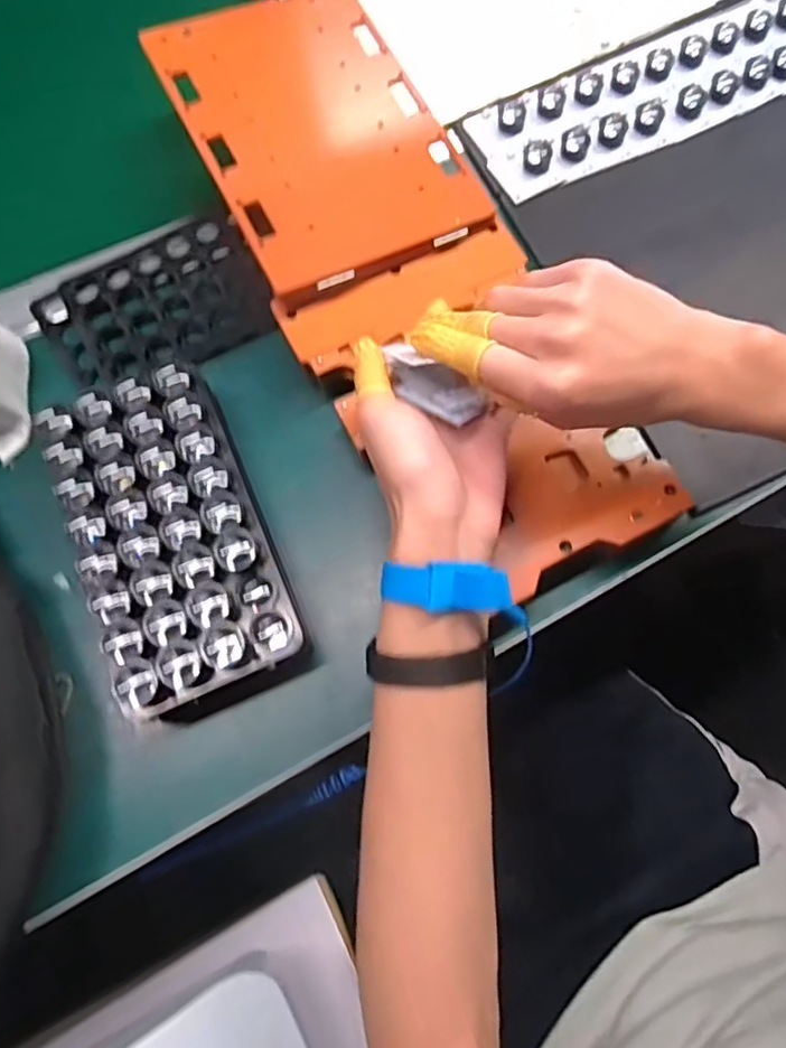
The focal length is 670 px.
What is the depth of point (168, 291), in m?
0.459
